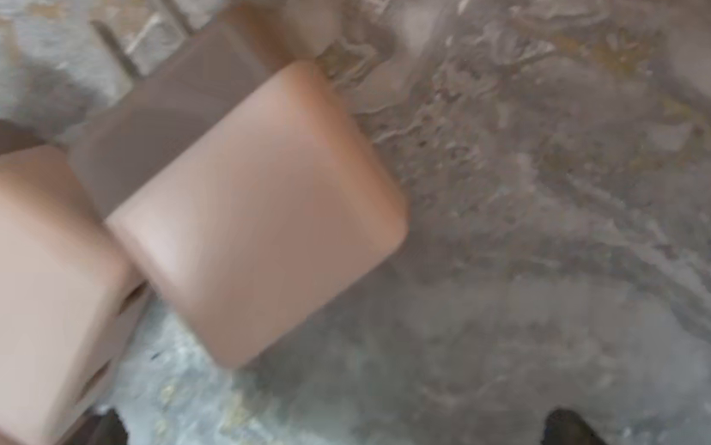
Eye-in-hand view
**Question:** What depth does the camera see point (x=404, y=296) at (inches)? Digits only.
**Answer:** 4.7

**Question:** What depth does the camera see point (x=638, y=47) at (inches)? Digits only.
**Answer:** 4.1

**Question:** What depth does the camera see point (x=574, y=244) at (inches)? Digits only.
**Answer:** 4.4

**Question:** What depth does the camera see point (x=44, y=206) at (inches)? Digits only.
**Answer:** 3.9

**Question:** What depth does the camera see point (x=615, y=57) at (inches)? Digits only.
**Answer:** 4.1

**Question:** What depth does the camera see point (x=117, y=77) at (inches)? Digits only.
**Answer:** 4.7

